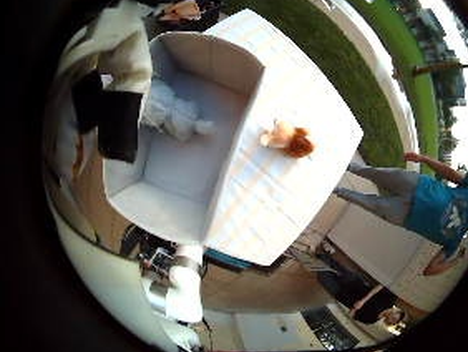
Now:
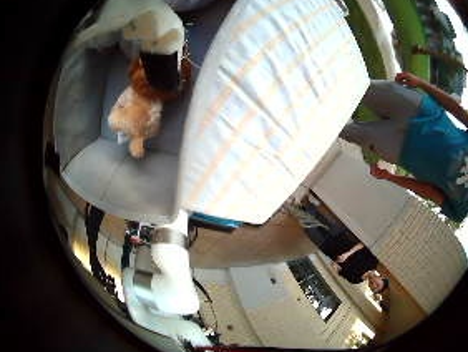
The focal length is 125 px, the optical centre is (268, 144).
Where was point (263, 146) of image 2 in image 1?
[266, 200]
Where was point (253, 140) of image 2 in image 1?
[259, 196]
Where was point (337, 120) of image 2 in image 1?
[332, 174]
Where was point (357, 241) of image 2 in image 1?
[374, 284]
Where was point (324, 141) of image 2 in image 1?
[321, 194]
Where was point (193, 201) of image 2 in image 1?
[210, 239]
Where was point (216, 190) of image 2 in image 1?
[230, 232]
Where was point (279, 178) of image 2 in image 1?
[282, 225]
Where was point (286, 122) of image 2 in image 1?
[285, 181]
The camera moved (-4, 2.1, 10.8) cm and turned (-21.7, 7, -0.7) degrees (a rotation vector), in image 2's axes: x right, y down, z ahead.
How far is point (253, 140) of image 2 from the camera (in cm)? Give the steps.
Match in image 1: (259, 196)
Lens distortion: small
With the camera's turn undone = (259, 196) rotated by (21.7, -7, 0.7) degrees = (244, 146)
Shift in x = 244 - 253 = -9 px, too small to triangulate
Depth ≈ 28.0 cm
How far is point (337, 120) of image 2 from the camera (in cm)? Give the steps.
Match in image 1: (332, 174)
Lens distortion: too large to triangulate
Depth ≈ 37.6 cm
